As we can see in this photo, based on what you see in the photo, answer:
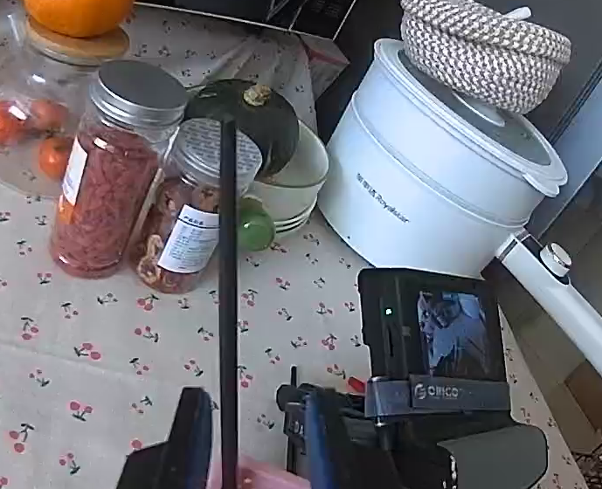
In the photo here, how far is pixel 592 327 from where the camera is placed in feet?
1.527

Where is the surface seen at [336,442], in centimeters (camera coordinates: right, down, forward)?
(0.7, 3.8, 9.9)

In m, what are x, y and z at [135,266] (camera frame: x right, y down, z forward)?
(-0.123, 0.016, 0.388)

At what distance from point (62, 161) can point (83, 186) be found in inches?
3.61

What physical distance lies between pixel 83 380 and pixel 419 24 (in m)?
0.412

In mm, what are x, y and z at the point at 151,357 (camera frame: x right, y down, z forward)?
(-98, 74, 340)

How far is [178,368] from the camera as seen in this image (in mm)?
345

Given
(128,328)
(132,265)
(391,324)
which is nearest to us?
(391,324)

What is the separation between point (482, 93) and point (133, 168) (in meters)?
0.317

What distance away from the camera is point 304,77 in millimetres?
723

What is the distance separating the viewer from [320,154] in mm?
495

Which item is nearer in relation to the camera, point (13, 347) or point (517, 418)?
point (13, 347)

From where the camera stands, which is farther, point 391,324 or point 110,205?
point 110,205

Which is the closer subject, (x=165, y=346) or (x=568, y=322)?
(x=165, y=346)

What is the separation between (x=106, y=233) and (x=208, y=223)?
0.068 metres

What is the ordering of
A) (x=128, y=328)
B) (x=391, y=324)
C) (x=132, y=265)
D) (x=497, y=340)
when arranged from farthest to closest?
(x=132, y=265), (x=128, y=328), (x=497, y=340), (x=391, y=324)

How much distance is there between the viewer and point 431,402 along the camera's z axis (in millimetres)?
228

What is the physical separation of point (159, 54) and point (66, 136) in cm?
22.5

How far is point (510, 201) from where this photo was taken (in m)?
0.458

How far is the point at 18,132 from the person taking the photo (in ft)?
1.237

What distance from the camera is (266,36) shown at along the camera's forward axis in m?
0.647

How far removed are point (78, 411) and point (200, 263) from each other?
0.457 ft

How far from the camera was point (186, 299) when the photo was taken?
39.3 cm
